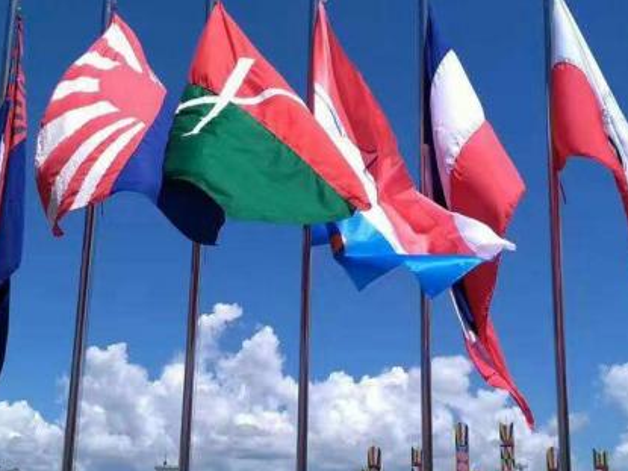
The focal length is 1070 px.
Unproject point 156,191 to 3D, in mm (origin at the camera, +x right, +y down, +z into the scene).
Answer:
(-1749, -487, 11832)

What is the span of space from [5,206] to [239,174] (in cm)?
285

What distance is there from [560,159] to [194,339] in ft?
16.0

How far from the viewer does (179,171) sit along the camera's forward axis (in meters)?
11.7

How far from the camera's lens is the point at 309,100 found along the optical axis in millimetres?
13206

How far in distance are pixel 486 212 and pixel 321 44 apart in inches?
123

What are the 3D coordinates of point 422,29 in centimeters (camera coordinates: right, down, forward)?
(142, -269, 1395)

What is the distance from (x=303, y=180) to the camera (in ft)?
38.7

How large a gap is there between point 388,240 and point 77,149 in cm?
359

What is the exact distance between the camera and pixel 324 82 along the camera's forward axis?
13.4m

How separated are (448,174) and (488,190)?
57 centimetres

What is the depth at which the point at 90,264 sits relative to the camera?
42.6 feet

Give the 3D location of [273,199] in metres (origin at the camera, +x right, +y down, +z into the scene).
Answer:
(-0.45, -0.40, 11.69)

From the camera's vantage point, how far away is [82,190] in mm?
11468

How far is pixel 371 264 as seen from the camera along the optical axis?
469 inches

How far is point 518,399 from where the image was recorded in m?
11.8

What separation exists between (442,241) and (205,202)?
272cm

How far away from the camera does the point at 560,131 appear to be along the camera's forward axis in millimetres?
12570
